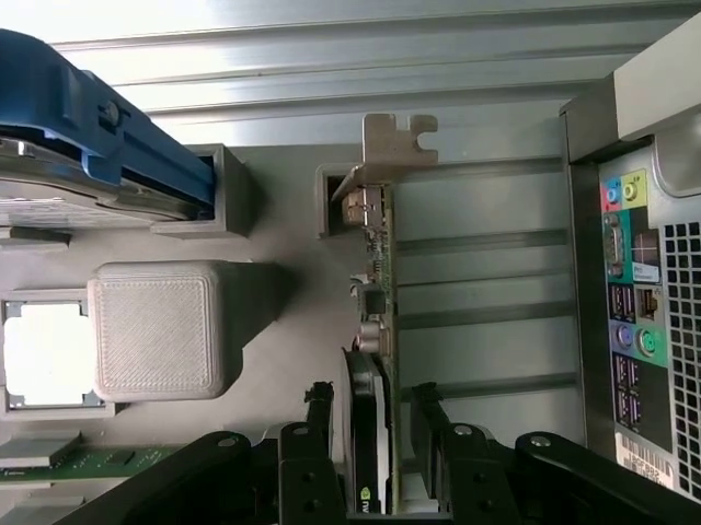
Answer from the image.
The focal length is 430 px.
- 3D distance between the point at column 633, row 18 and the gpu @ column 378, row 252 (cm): 20.4
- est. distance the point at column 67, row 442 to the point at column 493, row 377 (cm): 22.4
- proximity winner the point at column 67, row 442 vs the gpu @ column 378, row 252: gpu @ column 378, row 252
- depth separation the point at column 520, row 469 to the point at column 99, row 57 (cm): 13.2
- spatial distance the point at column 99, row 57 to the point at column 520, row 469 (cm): 27.2
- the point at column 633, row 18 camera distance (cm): 23.1
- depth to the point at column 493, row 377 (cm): 23.4
